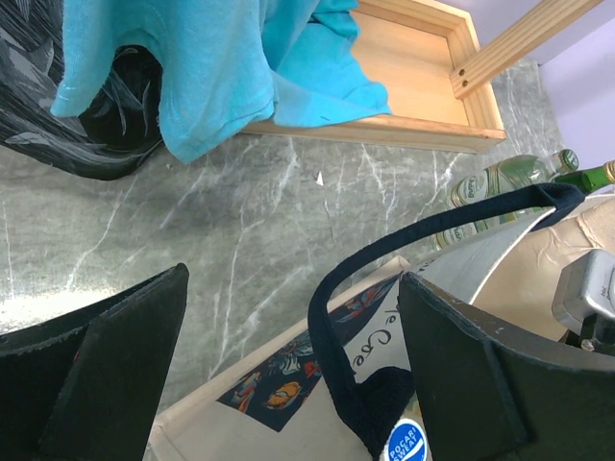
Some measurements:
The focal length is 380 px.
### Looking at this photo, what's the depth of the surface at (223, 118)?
about 22.0 centimeters

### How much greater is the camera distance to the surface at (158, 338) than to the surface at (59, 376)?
about 4.8 centimeters

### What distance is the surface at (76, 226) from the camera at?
about 33.6 centimeters

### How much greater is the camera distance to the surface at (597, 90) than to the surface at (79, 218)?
about 40.3 centimeters

